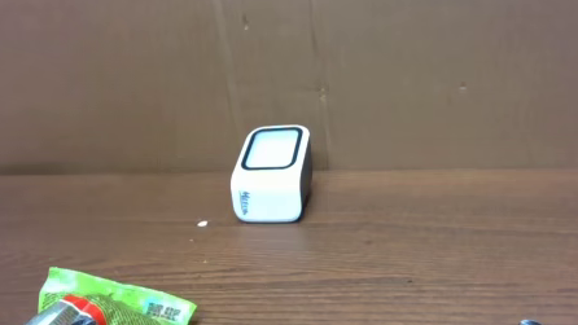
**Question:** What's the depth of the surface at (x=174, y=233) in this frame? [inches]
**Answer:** 21.4

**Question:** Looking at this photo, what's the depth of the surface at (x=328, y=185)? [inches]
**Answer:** 24.0

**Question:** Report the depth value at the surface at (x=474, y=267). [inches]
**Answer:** 15.4

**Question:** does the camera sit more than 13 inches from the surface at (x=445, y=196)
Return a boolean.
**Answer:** true

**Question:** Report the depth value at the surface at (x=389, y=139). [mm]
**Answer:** 617

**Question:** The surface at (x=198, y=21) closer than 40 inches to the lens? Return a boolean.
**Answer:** true

